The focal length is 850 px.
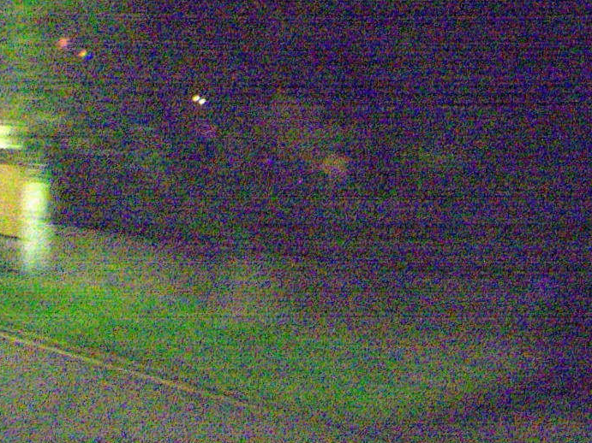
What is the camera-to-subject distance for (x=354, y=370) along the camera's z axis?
718cm

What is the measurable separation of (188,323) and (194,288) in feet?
4.71

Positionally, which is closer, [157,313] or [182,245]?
[157,313]

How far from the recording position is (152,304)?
9.85 metres

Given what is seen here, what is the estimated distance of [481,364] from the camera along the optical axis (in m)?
7.77

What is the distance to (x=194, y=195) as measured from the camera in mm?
10491

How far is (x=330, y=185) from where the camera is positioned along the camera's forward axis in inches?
346

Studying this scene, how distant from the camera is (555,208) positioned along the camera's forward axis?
7863mm

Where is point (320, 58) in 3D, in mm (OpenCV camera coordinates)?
(296, -1752, 9513)

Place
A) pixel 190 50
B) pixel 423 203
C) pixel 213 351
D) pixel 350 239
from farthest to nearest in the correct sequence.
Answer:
pixel 190 50
pixel 350 239
pixel 423 203
pixel 213 351

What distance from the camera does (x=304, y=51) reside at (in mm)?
8985

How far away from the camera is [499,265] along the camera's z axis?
26.2 ft

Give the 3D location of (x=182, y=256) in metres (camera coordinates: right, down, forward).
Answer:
(-1.35, 0.41, 10.49)

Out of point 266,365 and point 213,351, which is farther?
point 213,351

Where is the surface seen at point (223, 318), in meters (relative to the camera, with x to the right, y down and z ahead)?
(-0.80, 1.07, 9.77)

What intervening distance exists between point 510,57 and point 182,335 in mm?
4569

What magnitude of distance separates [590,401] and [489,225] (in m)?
1.93

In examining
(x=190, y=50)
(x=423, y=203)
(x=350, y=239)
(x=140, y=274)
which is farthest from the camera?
(x=140, y=274)

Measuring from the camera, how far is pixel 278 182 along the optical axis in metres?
9.38

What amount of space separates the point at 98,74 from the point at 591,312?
6.83 m

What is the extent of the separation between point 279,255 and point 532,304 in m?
3.10

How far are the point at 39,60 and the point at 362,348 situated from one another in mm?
5457

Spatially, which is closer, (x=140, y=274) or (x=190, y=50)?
(x=190, y=50)
